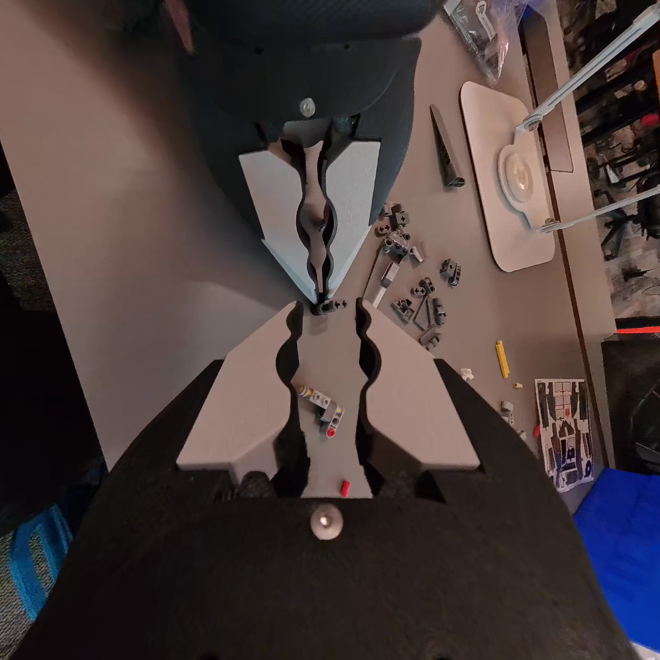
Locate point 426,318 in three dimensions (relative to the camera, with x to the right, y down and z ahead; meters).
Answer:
(0.091, -0.011, 0.260)

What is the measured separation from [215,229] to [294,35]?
12.8 centimetres

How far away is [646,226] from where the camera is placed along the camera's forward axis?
2.254 m

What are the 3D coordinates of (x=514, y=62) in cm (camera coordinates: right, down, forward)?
(26.1, -37.9, 39.2)

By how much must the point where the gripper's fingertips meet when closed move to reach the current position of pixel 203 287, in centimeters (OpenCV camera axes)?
(-7.7, -1.1, 1.4)

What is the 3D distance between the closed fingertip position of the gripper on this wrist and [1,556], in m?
1.029

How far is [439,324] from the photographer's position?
0.885ft

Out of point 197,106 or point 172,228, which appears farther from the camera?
point 172,228

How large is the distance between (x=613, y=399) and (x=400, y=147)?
0.603 metres

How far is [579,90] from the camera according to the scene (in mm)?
2701

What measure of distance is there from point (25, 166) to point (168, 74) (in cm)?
9.6

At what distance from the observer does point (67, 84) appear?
5.56 inches

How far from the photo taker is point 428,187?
27.9cm

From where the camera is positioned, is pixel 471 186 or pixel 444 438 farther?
pixel 471 186

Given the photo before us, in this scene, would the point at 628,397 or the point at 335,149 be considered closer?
the point at 335,149

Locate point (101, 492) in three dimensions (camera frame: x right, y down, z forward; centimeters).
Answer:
(-4.8, 3.4, 5.8)

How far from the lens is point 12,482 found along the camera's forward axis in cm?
24.6

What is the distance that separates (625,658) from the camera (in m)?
0.039

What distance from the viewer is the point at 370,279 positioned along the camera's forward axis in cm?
23.0

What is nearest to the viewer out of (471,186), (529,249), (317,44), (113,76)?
(317,44)

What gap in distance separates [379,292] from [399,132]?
0.413ft

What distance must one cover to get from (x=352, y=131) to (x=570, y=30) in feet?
14.568

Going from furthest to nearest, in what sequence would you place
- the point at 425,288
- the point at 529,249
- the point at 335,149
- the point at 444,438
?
1. the point at 529,249
2. the point at 425,288
3. the point at 335,149
4. the point at 444,438

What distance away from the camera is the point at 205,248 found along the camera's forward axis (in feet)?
0.555

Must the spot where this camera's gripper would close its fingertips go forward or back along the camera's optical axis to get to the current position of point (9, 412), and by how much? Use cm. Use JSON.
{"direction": "forward", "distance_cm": 7.8}

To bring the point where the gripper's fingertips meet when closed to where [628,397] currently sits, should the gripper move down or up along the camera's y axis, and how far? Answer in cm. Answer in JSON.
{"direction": "down", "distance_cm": 12.7}

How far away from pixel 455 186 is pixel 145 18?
277 mm
